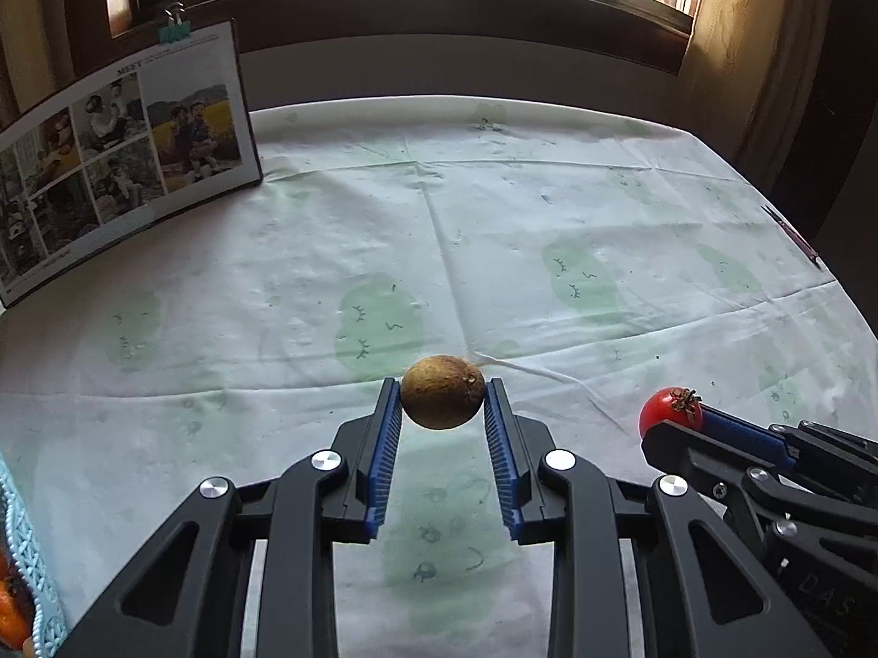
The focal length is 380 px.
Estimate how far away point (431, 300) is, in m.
0.200
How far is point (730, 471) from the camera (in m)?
0.084
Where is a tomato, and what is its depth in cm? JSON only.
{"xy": [675, 404], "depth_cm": 11.7}
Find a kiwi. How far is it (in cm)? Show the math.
Position in the image: (442, 391)
Edge pixels: (400, 392), (483, 392)
Span in the image = 483 - 400 = 83 px
Real span ≈ 2.6 cm
Depth = focal length * real span / span in the image = 380 * 2.6 / 83 = 11.9 cm
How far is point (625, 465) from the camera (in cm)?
14.2
